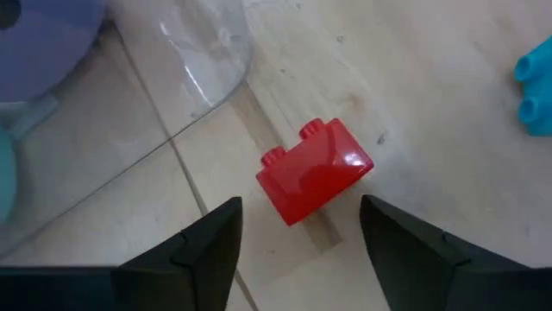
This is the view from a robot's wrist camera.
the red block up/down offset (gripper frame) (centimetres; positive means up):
2.2
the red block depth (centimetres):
8.5
